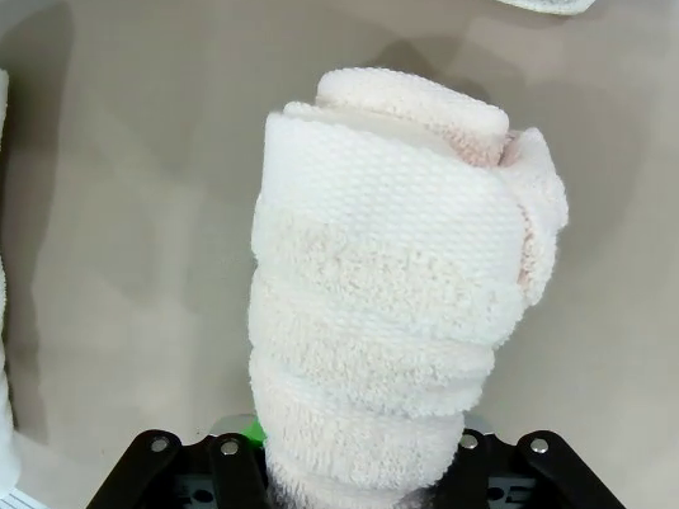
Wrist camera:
What's the depth of the spot at pixel column 14, row 171 in this frame? (Unit: centimetres) A rough figure will do. 17
What's the depth of the pink towel near column 388, row 316 in this frame? (Unit: centimetres) A rough figure will do. 8
What's the depth of the spot at pixel column 437, row 436 in this frame? (Unit: centimetres) A rough figure will do. 9
What's the depth of the spot at pixel column 323, row 471 in this frame? (Unit: centimetres) A rough figure will do. 9
What's the depth of the spot at pixel column 163, row 218 in this frame? (Unit: centimetres) A rough figure will do. 16
